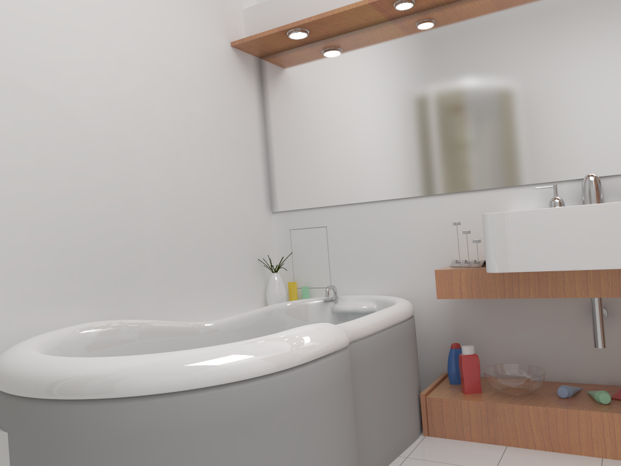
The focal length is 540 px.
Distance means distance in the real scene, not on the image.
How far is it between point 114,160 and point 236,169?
2.56ft

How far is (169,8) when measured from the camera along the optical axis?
8.12 feet

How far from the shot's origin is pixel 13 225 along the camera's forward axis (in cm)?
177

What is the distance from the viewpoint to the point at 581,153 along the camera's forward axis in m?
2.27

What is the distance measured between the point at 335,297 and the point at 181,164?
1004 mm

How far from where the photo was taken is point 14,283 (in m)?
1.76

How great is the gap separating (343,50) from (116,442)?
2253mm

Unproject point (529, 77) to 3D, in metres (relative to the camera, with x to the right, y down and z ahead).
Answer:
(0.96, -0.68, 2.36)

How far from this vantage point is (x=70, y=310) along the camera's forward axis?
1.93 m

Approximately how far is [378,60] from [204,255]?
1302 mm

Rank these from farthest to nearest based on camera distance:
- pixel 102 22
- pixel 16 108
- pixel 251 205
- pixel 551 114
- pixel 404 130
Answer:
1. pixel 251 205
2. pixel 404 130
3. pixel 551 114
4. pixel 102 22
5. pixel 16 108

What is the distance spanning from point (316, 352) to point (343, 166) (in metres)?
1.61

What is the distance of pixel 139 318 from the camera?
7.21 ft

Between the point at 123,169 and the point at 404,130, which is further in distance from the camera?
the point at 404,130

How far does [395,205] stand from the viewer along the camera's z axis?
2.71 meters

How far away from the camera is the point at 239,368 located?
1212mm

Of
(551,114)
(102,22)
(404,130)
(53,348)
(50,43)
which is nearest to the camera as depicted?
(53,348)

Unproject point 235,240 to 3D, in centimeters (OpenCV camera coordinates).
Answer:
(-39, 4, 277)

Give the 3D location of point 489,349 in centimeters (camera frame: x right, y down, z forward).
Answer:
(83, 54, 250)

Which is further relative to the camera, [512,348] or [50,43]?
[512,348]

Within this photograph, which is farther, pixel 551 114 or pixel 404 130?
pixel 404 130

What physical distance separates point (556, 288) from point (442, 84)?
3.61ft

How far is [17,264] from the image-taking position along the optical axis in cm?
177
